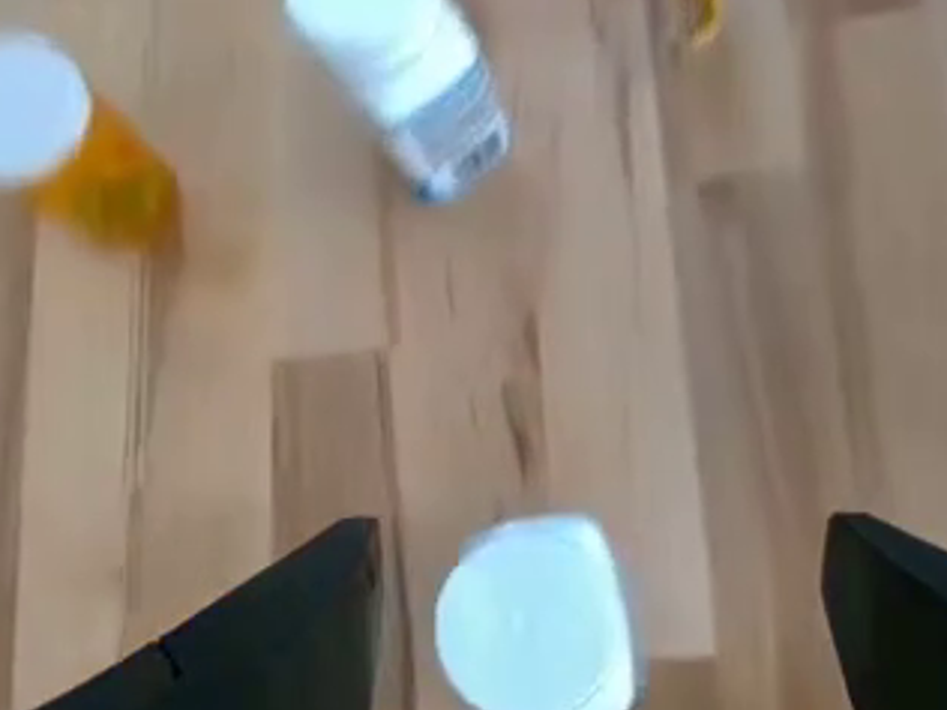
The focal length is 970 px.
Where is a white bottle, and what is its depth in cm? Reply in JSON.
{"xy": [376, 16], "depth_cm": 23.8}
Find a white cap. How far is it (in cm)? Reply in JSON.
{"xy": [10, 97], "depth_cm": 27.4}
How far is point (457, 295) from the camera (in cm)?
31.1
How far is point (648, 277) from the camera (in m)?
0.303
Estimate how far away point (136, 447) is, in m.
0.316
